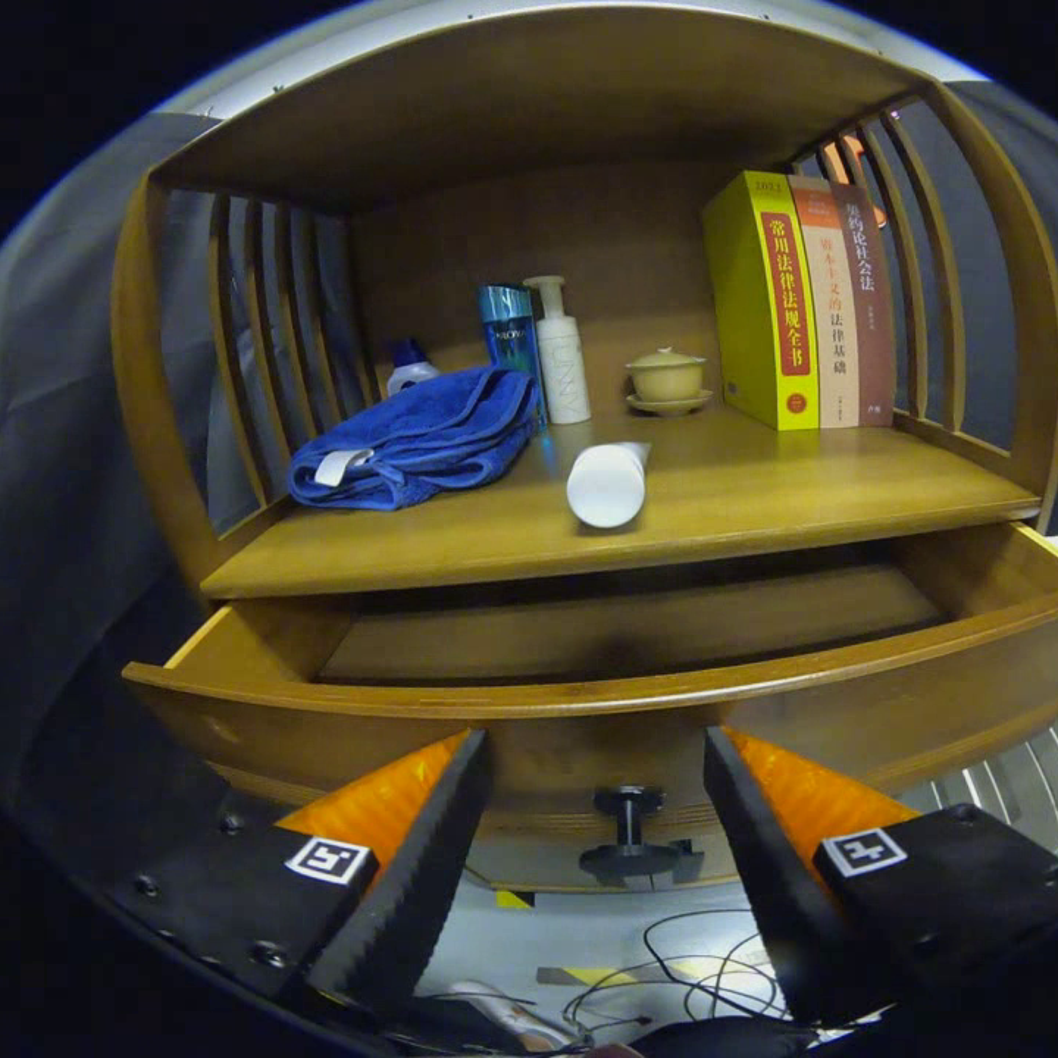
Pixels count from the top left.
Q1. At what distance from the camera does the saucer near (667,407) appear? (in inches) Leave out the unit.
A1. 19.0

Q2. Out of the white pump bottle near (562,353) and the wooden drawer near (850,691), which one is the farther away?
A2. white pump bottle

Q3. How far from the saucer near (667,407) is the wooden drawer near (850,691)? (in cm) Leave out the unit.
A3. 40.6

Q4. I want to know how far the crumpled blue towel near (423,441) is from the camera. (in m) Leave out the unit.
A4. 0.319

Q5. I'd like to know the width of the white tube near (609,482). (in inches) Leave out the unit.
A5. 1.5

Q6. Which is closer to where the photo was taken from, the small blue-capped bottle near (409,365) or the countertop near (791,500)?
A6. countertop

